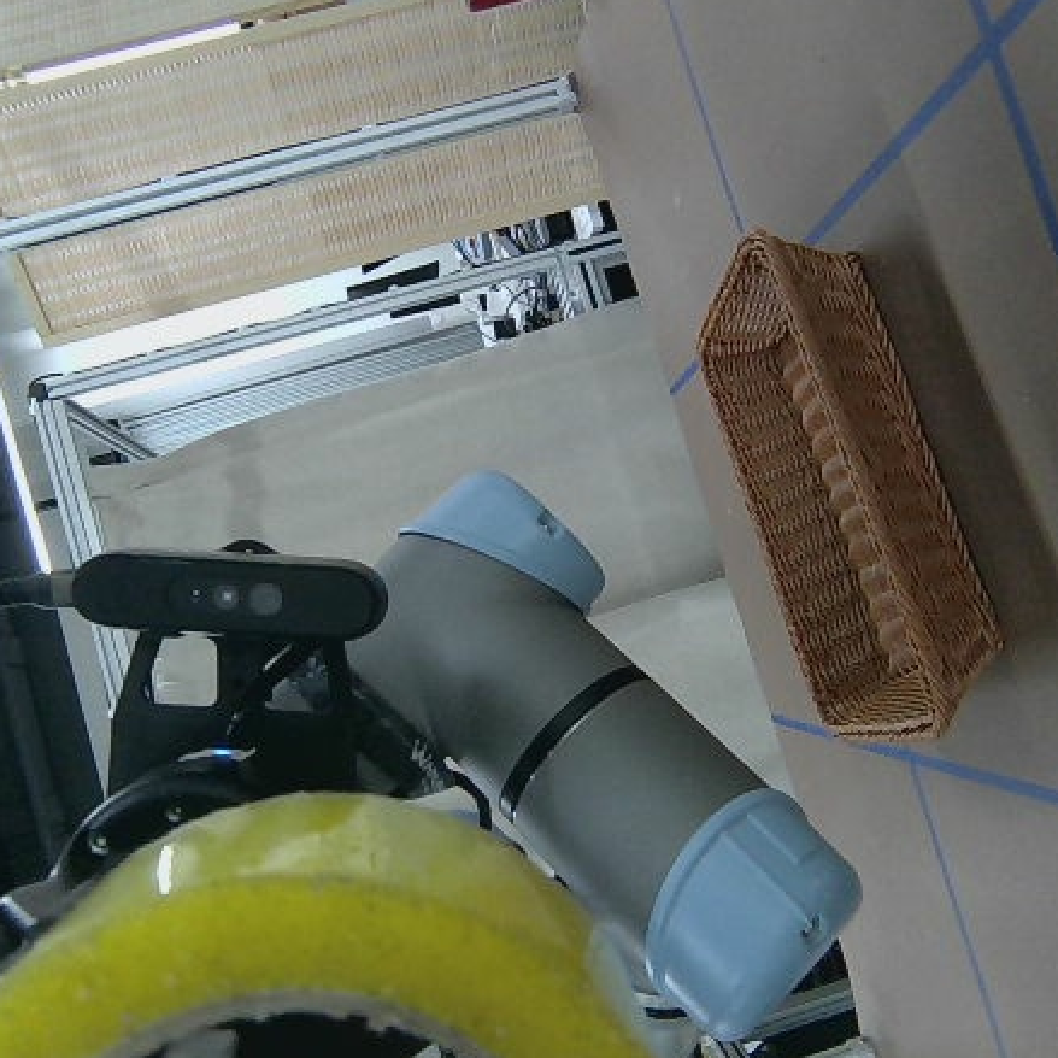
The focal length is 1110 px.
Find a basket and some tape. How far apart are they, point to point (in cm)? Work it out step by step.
Basket: pixel (914, 596), depth ≈ 65.8 cm
Tape: pixel (331, 904), depth ≈ 18.4 cm
Gap across the image ≈ 26.7 cm
Depth gap = 65.8 - 18.4 = 47.4 cm
Straight-line distance = sqrt(gap across the image^2 + depth gap^2) = sqrt(26.7^2 + 47.4^2) = 54.4 cm
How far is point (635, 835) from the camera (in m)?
0.38
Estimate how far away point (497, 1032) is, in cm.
17.9
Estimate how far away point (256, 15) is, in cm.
164.2
